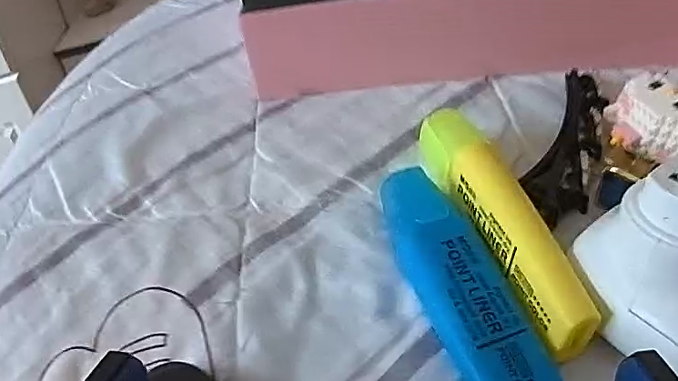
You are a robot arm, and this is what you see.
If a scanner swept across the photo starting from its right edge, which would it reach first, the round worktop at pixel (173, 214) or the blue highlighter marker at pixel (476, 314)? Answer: the blue highlighter marker
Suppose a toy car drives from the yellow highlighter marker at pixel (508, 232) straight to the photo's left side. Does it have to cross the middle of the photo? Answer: yes
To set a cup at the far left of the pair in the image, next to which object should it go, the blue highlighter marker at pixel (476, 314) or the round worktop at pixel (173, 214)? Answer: the round worktop
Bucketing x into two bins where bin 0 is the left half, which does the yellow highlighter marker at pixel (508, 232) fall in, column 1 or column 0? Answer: column 1
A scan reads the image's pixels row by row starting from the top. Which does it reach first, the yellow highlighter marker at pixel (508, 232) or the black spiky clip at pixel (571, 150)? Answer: the black spiky clip
